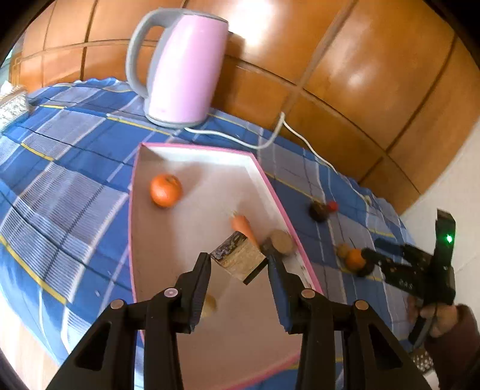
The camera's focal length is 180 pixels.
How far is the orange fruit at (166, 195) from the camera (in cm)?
20.1
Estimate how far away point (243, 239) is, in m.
0.12
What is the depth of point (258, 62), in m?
0.37
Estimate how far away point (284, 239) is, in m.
0.22
